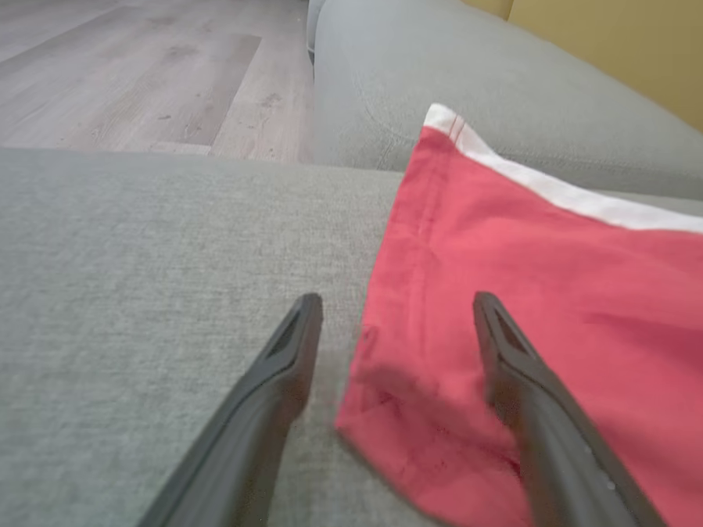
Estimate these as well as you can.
Q1. depth from camera for the surface at (x=457, y=234)
Answer in a sentence.
A1. The range from the camera to the surface at (x=457, y=234) is 5.7 inches.

Q2. How much distance separates the camera from the surface at (x=423, y=269)? Answer in a sentence.
A2. The range from the camera to the surface at (x=423, y=269) is 5.0 inches.

Q3. Please compare the surface at (x=520, y=84) and the surface at (x=489, y=284) and say which is nearer to the camera. Answer in a sentence.
A3. The nearer to the camera, of the surface at (x=520, y=84) and the surface at (x=489, y=284), is the surface at (x=489, y=284).

Q4. From where this photo was taken, how far away is the surface at (x=661, y=241)? Answer in a sentence.
A4. The distance between the lens and the surface at (x=661, y=241) is 5.6 inches.

Q5. Say whether the surface at (x=279, y=267) is located less than 2 inches from the camera that shot this. True or false?
A5. false

Q6. Give me the depth of the surface at (x=545, y=396). Answer in a sentence.
A6. The surface at (x=545, y=396) appears at a camera distance of 2.7 inches.

